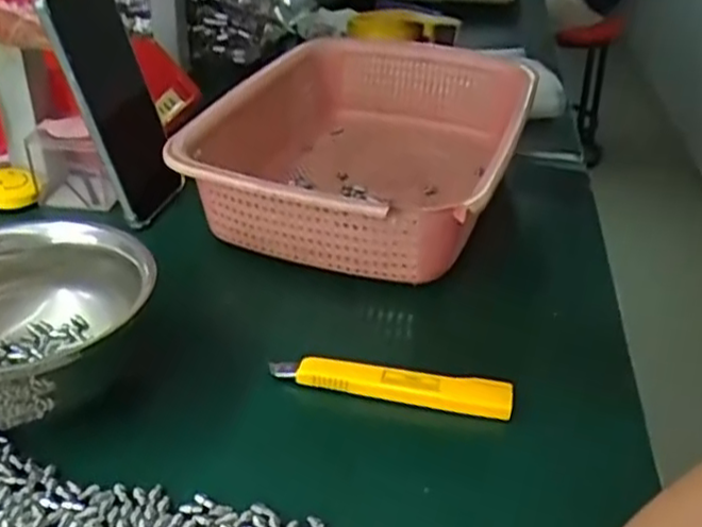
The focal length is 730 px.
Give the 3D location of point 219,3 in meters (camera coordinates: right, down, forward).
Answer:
(-0.142, -0.280, 0.786)

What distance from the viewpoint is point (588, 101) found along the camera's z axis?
7.545ft

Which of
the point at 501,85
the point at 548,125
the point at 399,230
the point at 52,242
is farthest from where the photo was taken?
the point at 548,125

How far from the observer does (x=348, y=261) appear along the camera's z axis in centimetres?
46.2

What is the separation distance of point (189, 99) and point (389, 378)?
0.383 m

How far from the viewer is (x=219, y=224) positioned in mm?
488

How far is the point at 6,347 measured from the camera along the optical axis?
0.387m

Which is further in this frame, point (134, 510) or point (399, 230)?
point (399, 230)

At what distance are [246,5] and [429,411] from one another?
559 millimetres

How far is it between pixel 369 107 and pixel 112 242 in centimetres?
34.0

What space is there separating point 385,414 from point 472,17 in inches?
35.09

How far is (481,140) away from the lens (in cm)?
63.4

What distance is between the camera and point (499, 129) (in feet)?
2.034

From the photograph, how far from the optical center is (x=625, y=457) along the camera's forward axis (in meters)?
0.367

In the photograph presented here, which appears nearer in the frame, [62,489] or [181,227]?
[62,489]

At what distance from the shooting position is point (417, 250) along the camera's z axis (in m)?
0.448

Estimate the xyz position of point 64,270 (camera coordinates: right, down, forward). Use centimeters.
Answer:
(-15.4, 0.4, 39.2)

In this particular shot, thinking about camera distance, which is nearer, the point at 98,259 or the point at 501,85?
the point at 98,259

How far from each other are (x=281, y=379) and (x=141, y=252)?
0.101m

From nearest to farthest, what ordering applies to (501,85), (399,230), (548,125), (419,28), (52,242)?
1. (52,242)
2. (399,230)
3. (501,85)
4. (548,125)
5. (419,28)

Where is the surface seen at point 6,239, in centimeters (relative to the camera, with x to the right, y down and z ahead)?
(-17.7, -1.2, 37.6)

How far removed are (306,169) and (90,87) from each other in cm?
18.6

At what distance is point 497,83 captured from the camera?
0.617 m
